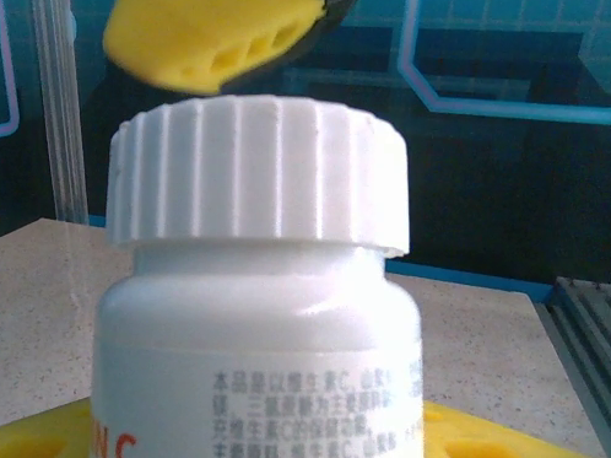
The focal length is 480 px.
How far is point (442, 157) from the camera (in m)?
0.607
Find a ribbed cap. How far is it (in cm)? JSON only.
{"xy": [257, 168], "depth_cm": 4.8}
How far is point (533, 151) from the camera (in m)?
0.572
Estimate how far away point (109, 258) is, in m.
0.631
